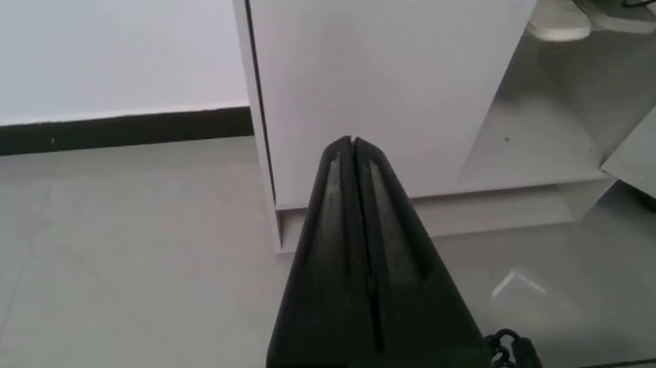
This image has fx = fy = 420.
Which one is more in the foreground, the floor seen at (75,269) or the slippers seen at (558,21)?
That's the slippers.
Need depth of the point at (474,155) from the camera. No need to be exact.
Approximately 26 inches.
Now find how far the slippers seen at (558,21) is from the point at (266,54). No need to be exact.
Estimated: 13 inches.
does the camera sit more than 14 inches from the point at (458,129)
yes
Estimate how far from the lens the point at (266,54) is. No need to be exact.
Looks like 15 inches.
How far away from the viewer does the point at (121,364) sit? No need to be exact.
I'd estimate 25 inches.
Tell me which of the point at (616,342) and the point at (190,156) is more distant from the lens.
The more distant is the point at (190,156).
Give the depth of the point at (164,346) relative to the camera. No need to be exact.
The point at (164,346) sits about 25 inches away.
